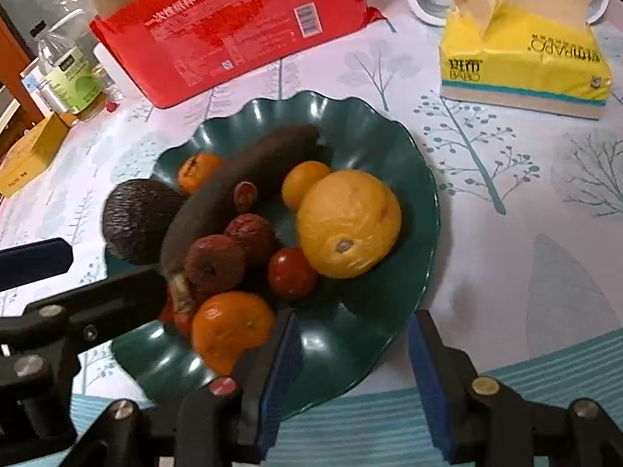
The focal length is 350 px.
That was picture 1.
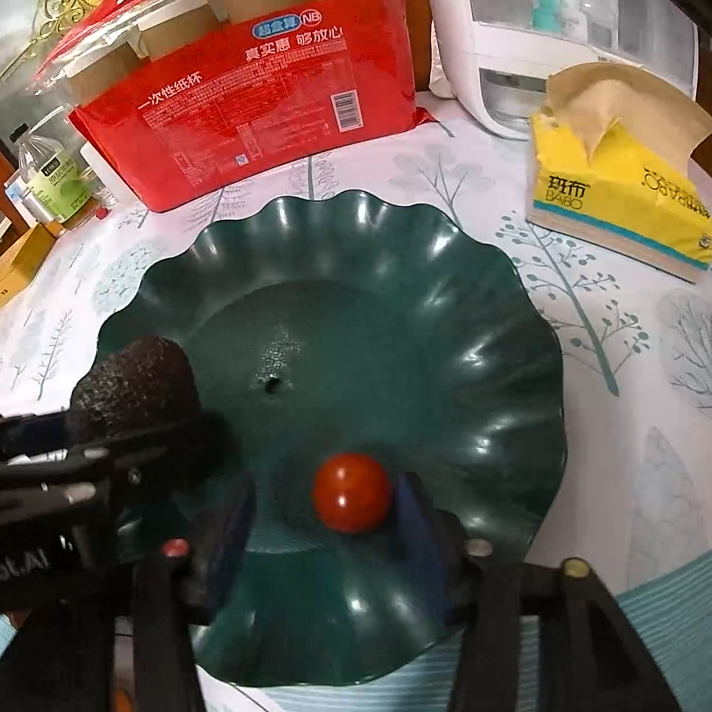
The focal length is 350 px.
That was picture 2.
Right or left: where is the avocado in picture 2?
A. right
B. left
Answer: B. left
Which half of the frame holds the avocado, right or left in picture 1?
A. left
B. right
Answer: A. left
